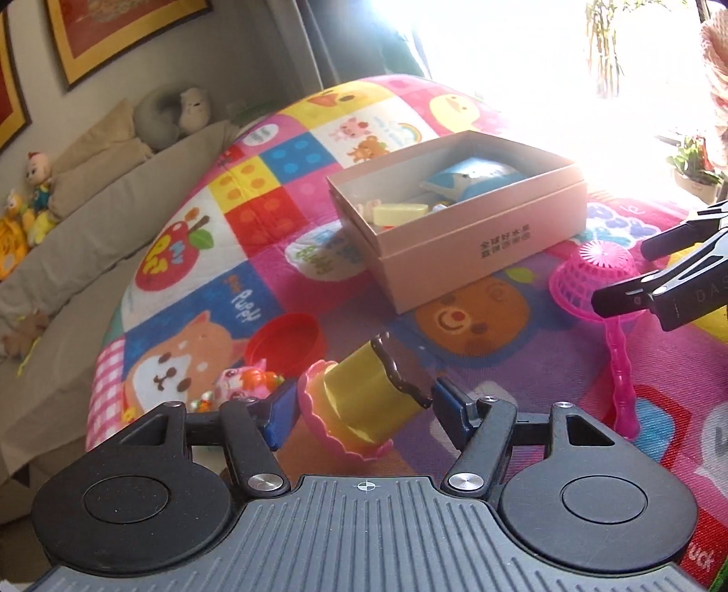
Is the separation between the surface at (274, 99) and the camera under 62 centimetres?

No.

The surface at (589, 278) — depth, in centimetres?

The depth is 19.4 centimetres.

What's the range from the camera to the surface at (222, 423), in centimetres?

Depth: 8.6 centimetres.

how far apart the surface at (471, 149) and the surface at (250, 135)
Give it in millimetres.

approx 425 millimetres

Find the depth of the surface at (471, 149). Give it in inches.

15.5 inches, roughly.

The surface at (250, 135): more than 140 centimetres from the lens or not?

No.

